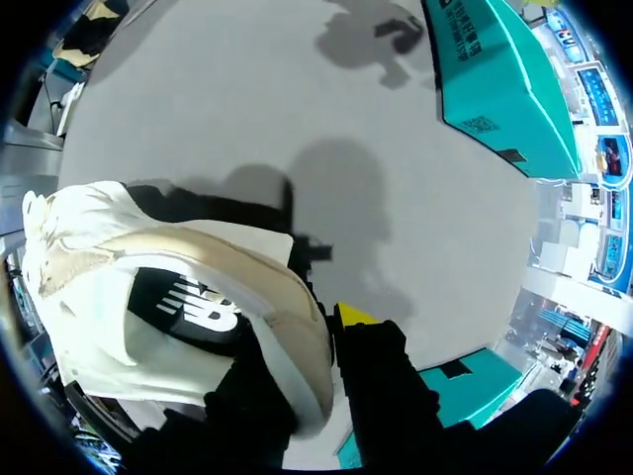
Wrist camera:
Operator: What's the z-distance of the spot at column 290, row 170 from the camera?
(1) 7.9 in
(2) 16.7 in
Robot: 1
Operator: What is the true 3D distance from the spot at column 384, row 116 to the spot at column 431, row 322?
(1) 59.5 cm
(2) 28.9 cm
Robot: 2
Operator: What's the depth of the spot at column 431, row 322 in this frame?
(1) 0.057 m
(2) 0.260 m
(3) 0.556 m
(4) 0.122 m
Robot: 2
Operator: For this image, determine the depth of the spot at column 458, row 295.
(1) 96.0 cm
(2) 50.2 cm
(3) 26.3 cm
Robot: 3
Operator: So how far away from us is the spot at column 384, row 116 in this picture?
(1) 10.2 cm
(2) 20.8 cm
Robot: 2
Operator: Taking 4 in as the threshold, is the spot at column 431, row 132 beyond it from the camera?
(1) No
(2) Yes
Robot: 2
